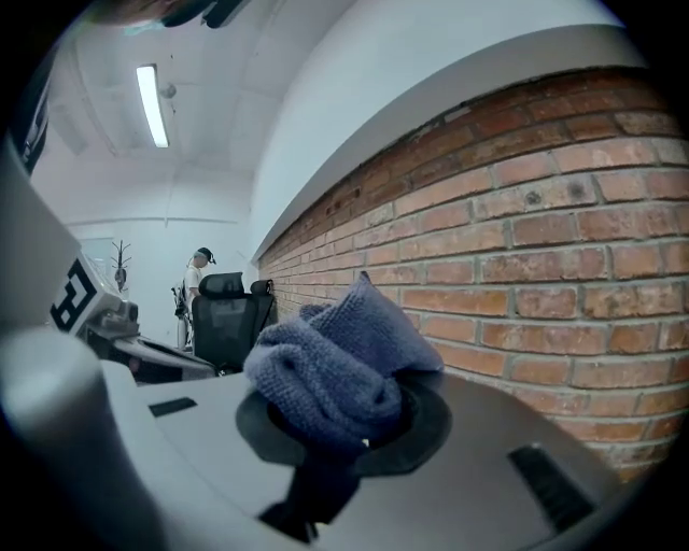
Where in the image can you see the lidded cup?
not in the image
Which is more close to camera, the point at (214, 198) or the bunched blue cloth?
bunched blue cloth
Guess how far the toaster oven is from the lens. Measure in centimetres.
not in view
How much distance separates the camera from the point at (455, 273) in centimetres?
29.2
